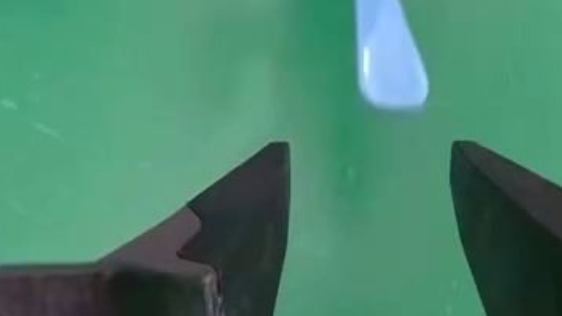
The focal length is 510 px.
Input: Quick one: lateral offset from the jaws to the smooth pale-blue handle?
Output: 8 mm right
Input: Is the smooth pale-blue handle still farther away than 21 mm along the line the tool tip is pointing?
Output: yes
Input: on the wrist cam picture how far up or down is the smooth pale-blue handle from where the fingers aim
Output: 8 mm up
